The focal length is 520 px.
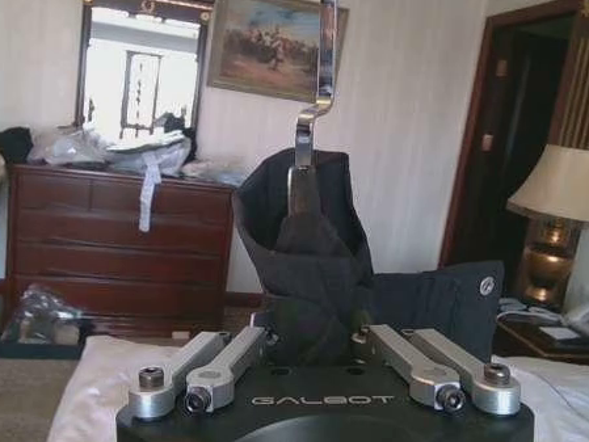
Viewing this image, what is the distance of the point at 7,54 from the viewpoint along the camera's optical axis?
2.849 metres

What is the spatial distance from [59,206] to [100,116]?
0.650m

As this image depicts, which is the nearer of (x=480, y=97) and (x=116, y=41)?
(x=116, y=41)

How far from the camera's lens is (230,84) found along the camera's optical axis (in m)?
3.170

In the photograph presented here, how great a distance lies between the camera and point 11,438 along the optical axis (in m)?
1.915

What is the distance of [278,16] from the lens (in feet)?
10.312

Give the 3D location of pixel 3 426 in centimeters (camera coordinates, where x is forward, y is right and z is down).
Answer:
(197.1, -112.3, 79.4)

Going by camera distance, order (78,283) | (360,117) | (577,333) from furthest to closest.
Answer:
(360,117) > (78,283) > (577,333)

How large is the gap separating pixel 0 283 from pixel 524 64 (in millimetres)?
3626

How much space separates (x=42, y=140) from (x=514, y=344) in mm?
2429

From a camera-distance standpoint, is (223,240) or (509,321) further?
(223,240)

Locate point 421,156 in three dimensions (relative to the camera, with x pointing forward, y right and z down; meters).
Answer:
(3.598, 0.880, -0.449)

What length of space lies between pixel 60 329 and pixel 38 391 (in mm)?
471

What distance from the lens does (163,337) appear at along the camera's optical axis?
2894 mm

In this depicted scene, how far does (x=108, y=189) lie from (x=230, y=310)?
3.927 ft

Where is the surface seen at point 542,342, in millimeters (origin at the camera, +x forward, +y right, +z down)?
(1993, 938, 461)

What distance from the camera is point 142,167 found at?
272.6 centimetres

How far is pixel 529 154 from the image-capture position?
3393mm

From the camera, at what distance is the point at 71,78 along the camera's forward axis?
9.705ft

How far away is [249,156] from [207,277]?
0.854 m

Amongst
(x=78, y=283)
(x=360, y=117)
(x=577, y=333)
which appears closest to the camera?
(x=577, y=333)

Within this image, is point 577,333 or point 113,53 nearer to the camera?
point 577,333

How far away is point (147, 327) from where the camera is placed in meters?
2.902
